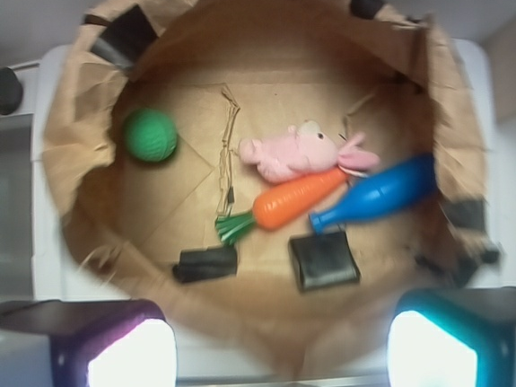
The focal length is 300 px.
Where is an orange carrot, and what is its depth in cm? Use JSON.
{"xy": [292, 200], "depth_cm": 23.4}
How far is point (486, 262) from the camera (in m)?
0.139
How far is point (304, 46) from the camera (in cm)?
24.1
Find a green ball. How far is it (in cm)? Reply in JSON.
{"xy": [150, 136], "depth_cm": 21.6}
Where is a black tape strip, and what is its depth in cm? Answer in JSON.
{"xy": [207, 264], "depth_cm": 24.5}
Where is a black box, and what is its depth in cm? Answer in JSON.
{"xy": [323, 259], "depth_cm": 22.8}
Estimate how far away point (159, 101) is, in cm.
24.7
